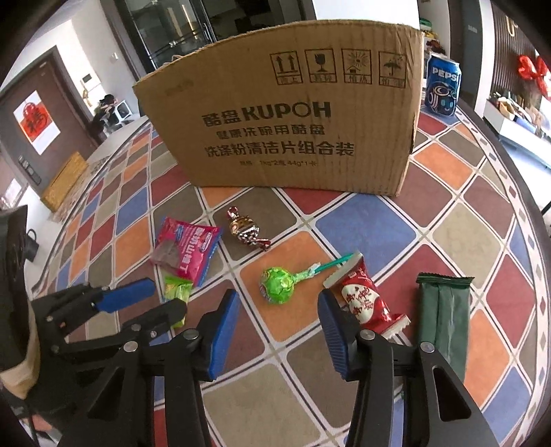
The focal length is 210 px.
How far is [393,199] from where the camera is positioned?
0.574ft

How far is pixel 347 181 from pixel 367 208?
1.20 inches

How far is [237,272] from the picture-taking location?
170 millimetres

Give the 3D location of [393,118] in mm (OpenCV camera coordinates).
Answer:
(75, -77, 108)

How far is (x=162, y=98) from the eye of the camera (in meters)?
0.131

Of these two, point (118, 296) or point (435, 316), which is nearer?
point (435, 316)

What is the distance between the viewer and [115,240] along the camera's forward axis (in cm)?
23.8

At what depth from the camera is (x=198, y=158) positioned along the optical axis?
0.193 m

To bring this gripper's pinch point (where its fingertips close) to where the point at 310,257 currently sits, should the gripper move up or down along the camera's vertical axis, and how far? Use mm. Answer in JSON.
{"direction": "up", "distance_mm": 21}

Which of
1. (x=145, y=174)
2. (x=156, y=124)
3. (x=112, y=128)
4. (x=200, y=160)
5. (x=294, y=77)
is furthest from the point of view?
(x=112, y=128)

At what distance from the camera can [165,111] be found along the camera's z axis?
14.3 cm

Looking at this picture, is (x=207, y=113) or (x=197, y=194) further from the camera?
(x=197, y=194)

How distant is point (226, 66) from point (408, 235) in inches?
7.38

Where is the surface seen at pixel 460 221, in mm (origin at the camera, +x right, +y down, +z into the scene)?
(172, -15, 145)

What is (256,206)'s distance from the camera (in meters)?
0.205

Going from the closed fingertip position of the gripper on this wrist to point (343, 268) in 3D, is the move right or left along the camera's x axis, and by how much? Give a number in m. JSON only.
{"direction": "right", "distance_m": 0.045}

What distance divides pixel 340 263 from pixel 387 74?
13.5 centimetres

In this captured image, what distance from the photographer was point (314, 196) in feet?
0.643

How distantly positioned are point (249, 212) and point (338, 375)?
159 mm

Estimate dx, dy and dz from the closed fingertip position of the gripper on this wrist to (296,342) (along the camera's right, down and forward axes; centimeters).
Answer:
(1.1, 3.6, 0.2)

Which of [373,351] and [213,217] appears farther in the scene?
[213,217]

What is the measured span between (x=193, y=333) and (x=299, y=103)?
144mm

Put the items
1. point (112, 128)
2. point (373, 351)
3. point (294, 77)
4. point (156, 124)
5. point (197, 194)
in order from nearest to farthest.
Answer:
point (373, 351), point (294, 77), point (156, 124), point (197, 194), point (112, 128)

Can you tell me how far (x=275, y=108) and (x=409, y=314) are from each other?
172 millimetres

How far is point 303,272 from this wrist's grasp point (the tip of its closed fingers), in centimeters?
2.7

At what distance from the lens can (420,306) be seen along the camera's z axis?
0.114 metres

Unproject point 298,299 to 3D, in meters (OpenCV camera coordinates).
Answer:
(0.015, 0.045, 0.148)
